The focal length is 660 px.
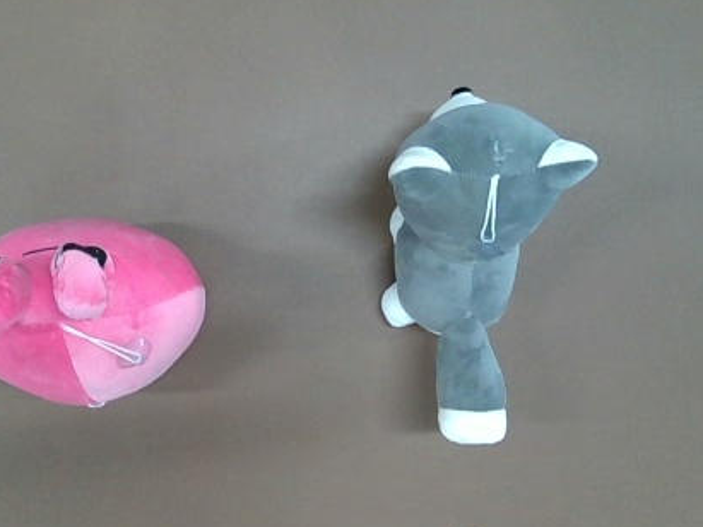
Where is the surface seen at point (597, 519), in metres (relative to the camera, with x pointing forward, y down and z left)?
(0.638, 0.246, -0.236)

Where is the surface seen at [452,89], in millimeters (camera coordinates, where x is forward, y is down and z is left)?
(604, -152, -88)

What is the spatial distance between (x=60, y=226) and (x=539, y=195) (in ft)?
1.123

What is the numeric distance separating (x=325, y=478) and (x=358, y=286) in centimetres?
18.3

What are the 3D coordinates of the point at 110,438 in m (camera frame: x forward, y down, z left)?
(0.590, 0.163, 0.224)

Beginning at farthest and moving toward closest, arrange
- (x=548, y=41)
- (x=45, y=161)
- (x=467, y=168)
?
1. (x=548, y=41)
2. (x=45, y=161)
3. (x=467, y=168)

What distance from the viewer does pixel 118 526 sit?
0.595 meters

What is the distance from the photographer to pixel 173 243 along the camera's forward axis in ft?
1.766

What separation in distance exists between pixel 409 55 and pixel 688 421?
429mm

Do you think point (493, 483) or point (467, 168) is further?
point (493, 483)

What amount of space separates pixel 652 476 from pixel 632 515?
0.043 metres

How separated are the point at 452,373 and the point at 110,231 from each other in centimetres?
28.0

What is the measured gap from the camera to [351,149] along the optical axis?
59.8 cm

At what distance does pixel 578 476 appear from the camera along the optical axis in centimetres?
63.4

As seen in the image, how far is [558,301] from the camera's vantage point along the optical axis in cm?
62.3

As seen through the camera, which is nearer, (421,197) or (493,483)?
(421,197)

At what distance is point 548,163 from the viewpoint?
454 mm

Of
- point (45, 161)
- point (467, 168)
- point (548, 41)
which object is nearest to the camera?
point (467, 168)

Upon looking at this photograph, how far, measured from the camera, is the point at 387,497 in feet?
2.028

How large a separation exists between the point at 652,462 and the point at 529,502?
0.403 ft

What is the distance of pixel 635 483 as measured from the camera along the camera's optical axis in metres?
0.639

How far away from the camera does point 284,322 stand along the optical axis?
0.601m

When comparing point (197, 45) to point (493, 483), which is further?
point (493, 483)
